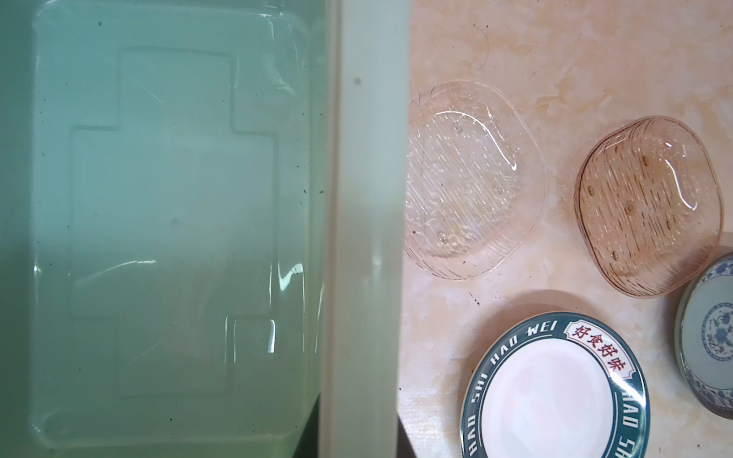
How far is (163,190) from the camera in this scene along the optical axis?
0.217 m

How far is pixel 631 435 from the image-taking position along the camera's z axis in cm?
29.1

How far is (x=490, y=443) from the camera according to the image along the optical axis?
0.900 ft

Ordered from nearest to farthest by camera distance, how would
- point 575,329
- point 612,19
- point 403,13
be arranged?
point 403,13 → point 575,329 → point 612,19

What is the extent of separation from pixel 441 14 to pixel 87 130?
0.293 metres

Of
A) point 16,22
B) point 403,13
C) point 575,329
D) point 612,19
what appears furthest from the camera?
point 612,19

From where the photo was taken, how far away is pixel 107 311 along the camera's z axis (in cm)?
21.2

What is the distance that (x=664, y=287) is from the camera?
307 millimetres

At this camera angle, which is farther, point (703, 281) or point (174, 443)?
point (703, 281)

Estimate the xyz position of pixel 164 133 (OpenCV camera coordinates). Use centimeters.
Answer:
(-14.7, -6.5, 21.6)

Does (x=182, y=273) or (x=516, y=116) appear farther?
(x=516, y=116)

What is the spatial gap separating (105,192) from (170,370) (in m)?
0.129

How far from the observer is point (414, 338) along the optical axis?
0.268 m

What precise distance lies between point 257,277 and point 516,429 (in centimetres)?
26.0

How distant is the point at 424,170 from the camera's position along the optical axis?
0.269 metres

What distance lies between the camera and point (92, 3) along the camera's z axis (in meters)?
0.206

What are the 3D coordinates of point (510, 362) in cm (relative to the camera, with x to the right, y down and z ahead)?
(12.7, 11.1, 27.8)

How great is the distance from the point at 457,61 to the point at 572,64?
0.114 m

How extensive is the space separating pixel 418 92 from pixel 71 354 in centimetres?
32.6

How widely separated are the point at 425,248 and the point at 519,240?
90 millimetres

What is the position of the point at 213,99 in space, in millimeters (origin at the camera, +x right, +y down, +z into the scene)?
(-113, -89, 221)

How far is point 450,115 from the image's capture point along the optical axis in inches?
10.77

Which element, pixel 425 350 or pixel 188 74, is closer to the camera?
pixel 188 74
